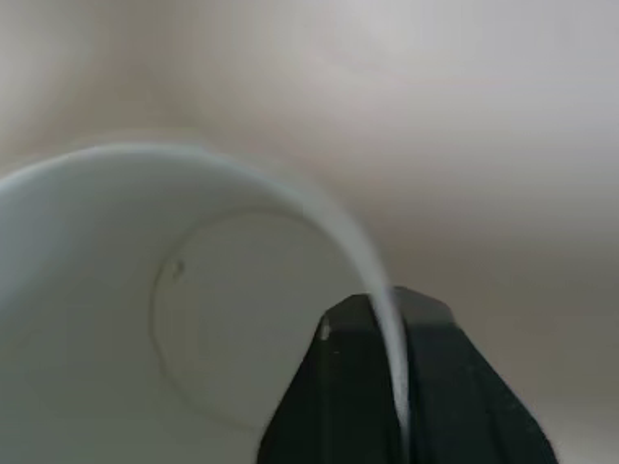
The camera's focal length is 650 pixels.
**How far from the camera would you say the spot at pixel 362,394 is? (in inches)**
2.7 inches.

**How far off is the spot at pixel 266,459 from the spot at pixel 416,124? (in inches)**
4.6 inches.

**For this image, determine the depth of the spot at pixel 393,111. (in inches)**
6.5 inches.

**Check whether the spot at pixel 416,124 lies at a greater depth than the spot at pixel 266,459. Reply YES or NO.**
YES.

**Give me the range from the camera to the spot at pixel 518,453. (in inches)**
2.5 inches.

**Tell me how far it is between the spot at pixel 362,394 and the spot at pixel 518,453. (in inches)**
0.6 inches.

